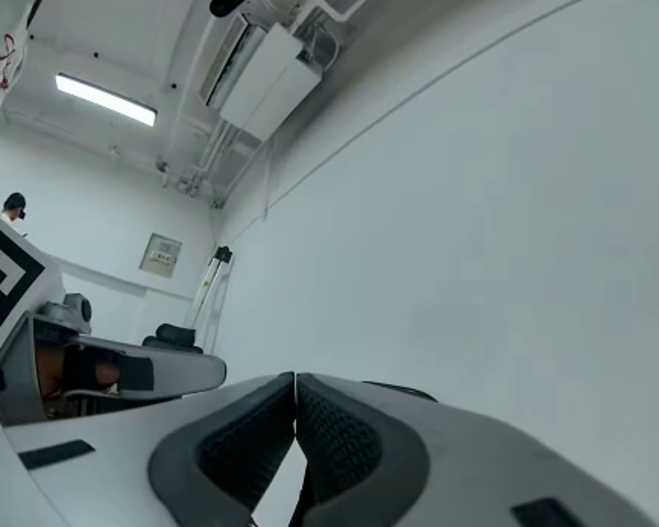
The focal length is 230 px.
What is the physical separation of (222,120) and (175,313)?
99.48 inches

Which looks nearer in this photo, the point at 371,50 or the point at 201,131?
the point at 371,50

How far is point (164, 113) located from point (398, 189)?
2.945 m

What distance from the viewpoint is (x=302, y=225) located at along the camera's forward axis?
135.3 centimetres

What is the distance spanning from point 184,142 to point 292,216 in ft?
7.174

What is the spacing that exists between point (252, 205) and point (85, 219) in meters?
2.486

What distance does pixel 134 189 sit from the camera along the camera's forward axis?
2594 millimetres

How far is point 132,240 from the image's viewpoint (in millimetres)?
2475

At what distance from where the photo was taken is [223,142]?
2335 millimetres

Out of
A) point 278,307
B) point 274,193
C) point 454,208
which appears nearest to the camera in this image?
point 454,208

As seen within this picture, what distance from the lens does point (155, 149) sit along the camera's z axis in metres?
2.427

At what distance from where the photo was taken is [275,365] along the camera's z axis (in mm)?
1140

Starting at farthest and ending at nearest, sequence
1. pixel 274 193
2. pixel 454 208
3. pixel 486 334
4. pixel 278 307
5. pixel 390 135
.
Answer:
pixel 274 193 > pixel 278 307 > pixel 390 135 > pixel 454 208 > pixel 486 334

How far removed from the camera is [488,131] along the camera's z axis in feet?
2.051

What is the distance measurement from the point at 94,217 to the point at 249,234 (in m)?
2.455

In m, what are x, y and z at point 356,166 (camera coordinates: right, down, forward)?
(0.144, -0.492, 1.122)

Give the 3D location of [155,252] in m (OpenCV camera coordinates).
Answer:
(-2.419, -0.139, 2.660)

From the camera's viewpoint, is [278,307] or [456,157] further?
[278,307]

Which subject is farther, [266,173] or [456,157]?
[266,173]

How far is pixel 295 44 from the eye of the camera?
47.47 inches

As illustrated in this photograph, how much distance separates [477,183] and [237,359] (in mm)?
1679

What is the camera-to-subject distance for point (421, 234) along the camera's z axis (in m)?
0.746

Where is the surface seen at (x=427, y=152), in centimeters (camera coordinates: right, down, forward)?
(38.1, -41.5, 80.6)
